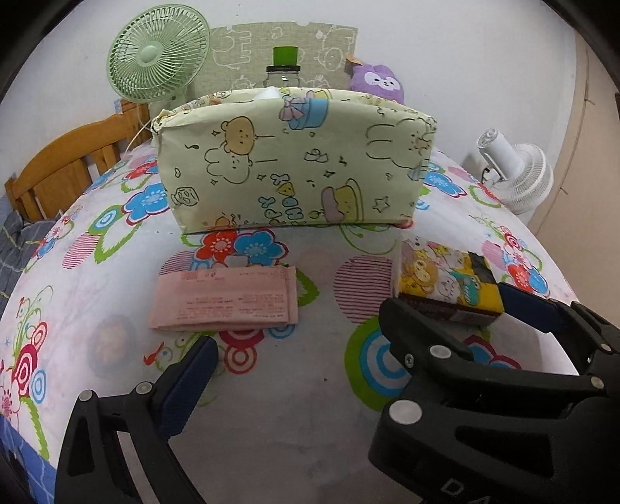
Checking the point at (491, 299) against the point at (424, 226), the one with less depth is the point at (491, 299).
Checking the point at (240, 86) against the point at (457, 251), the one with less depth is the point at (457, 251).
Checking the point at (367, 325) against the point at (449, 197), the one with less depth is the point at (367, 325).
